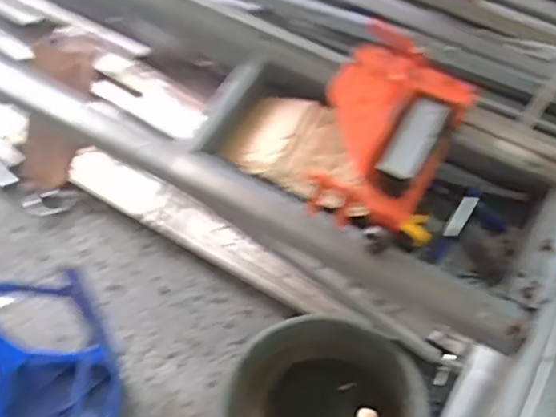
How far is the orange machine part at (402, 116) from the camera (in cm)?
86.2
